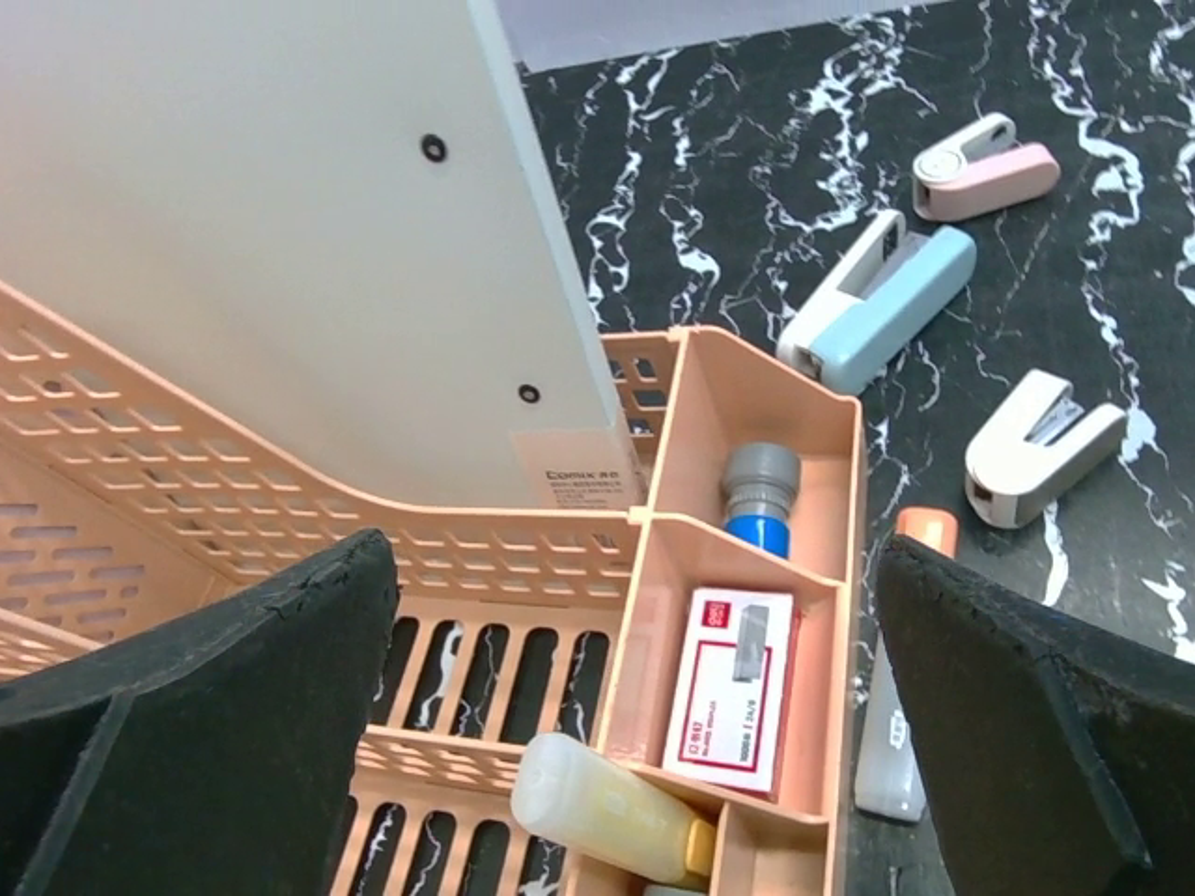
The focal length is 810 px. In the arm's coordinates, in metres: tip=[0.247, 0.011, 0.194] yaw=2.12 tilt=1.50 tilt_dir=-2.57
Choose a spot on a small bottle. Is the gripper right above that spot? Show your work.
Small bottle: at (762, 465)
Spot straight below the gripper: (757, 756)
Gap right in the image ≈ 0.010 m
Gap up in the image ≈ 0.119 m
Image right, in the arm's axes = (cos(yaw), sin(yaw)) = (cos(2.12), sin(2.12)) = (-0.522, 0.853)
Image up, in the arm's axes = (-sin(yaw), cos(yaw)) = (-0.853, -0.522)
Move = gap right · image right + gap up · image up = 0.010 · (-0.522, 0.853) + 0.119 · (-0.853, -0.522) = (-0.107, -0.054) m
Goal = tip + move = (0.247, 0.011) + (-0.107, -0.054) = (0.140, -0.043) m
Distance to move = √((-0.107)² + (-0.054)²) = 0.120 m
Lined up (within 0.02 m)? 0.120 ≥ 0.02, so no
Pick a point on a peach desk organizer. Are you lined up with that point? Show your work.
Peach desk organizer: at (81, 504)
Spot straight below the gripper: (757, 756)
Gap right in the image ≈ -0.266 m
Gap up in the image ≈ 0.106 m
Image right, in the arm's axes = (cos(yaw), sin(yaw)) = (cos(2.12), sin(2.12)) = (-0.522, 0.853)
Image up, in the arm's axes = (-sin(yaw), cos(yaw)) = (-0.853, -0.522)
Move = gap right · image right + gap up · image up = -0.266 · (-0.522, 0.853) + 0.106 · (-0.853, -0.522) = (0.048, -0.282) m
Goal = tip + move = (0.247, 0.011) + (0.048, -0.282) = (0.295, -0.271) m
Distance to move = √(0.048² + (-0.282)²) = 0.286 m
Lined up (within 0.02 m)? 0.286 ≥ 0.02, so no
